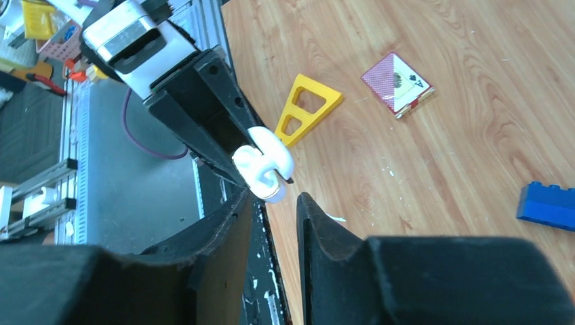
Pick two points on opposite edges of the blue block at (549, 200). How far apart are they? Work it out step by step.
Physical span ≈ 4.5 cm
Edges: (545, 224), (552, 184)
Apparent span = √((552 − 545)² + (224 − 184)²) = 41 px
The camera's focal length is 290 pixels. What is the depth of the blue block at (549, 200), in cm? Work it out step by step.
Depth = focal length × physical span / apparent span = 290 × 4.5 / 41 = 31.8 cm
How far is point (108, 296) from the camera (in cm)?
3.7
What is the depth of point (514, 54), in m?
0.396
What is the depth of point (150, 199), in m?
0.621
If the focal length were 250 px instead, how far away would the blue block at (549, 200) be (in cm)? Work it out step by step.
Depth = focal length × physical span / apparent span = 250 × 4.5 / 41 = 27.4 cm
